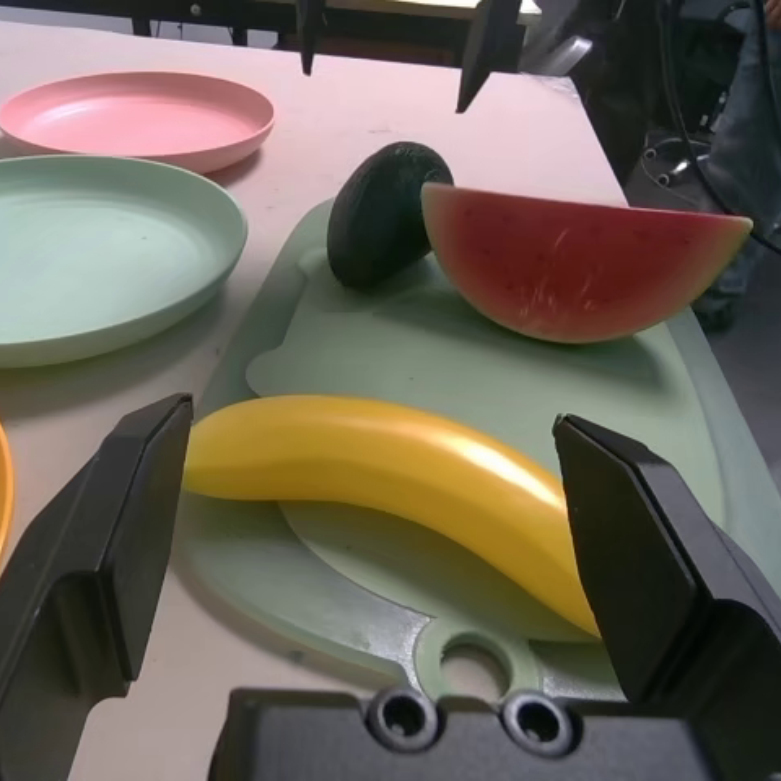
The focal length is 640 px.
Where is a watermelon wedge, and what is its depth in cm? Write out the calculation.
Position in the image: (557, 269)
Opposite edges: (436, 255), (708, 286)
Size in the image = √((708 - 436)² + (286 - 255)²) = 274 px
Actual size ≈ 11.4 cm
Depth = focal length × actual size / size in the image = 640 × 11.4 / 274 = 26.6 cm
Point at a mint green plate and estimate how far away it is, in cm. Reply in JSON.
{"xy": [30, 261], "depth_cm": 32.0}
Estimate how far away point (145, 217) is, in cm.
36.0
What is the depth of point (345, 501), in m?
0.20
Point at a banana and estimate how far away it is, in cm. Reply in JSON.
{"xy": [405, 462], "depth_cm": 18.4}
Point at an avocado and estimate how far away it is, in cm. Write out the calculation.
Position in the image: (376, 228)
Opposite edges: (360, 288), (411, 142)
Size in the image = √((411 - 360)² + (288 - 142)²) = 155 px
Actual size ≈ 7.4 cm
Depth = focal length × actual size / size in the image = 640 × 7.4 / 155 = 30.6 cm
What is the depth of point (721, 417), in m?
0.25
